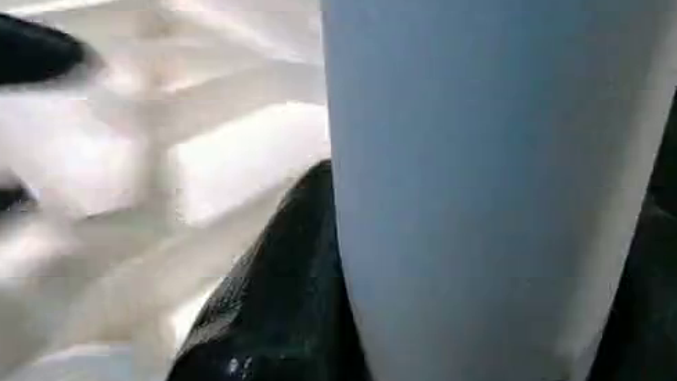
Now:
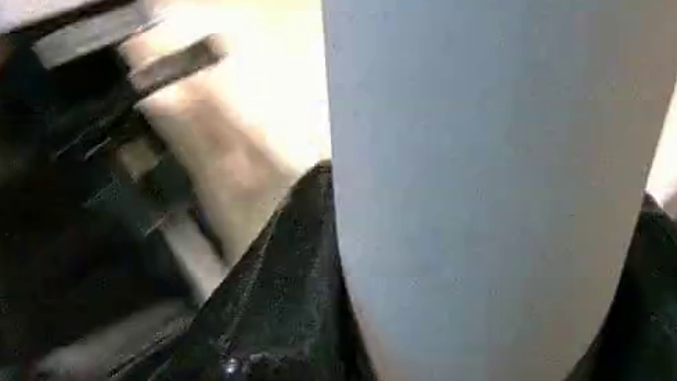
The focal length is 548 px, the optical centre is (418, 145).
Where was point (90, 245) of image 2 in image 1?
out of view
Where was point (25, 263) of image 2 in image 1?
out of view
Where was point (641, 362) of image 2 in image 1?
on the gripper
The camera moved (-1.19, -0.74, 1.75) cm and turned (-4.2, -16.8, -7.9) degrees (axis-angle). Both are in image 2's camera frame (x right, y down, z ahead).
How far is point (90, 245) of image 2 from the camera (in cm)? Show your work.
In image 1: out of view, so can't triangulate
Depth by eye ~ 22.6 cm
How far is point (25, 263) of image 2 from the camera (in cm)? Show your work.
In image 1: out of view, so can't triangulate
Depth by eye ~ 21.7 cm
